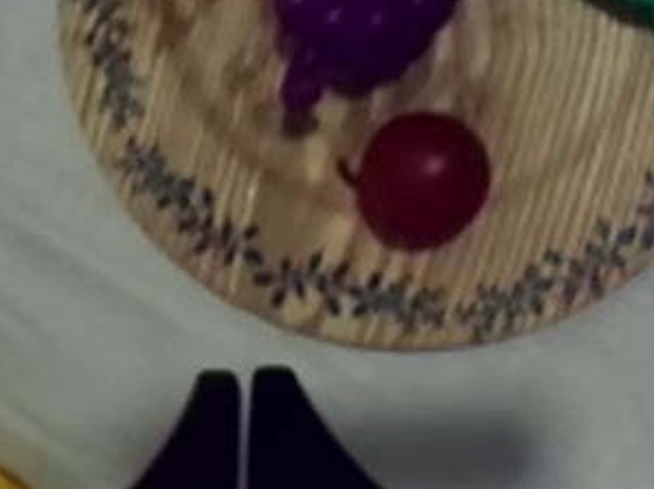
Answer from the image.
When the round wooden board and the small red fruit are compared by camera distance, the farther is the round wooden board.
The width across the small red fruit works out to 56 millimeters.
